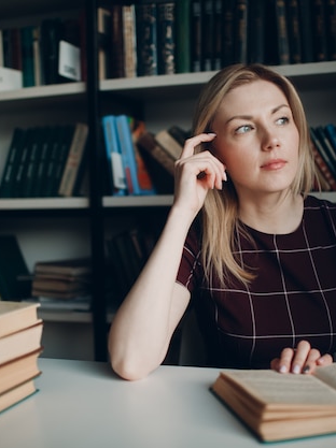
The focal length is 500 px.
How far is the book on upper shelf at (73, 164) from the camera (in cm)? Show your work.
Edge pixels: (83, 123), (64, 196)
Actual size ≈ 28.8 cm
Size in pixels = √((83 - 64)² + (196 - 123)²) = 75 px
Distance from the camera = focal length × actual size / size in pixels = 500 × 28.8 / 75 = 192.0 cm
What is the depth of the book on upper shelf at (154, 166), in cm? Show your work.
Edge pixels: (147, 132), (172, 193)
Actual size ≈ 23.9 cm
Size in pixels = √((172 - 147)² + (193 - 132)²) = 66 px
Distance from the camera = focal length × actual size / size in pixels = 500 × 23.9 / 66 = 181.1 cm
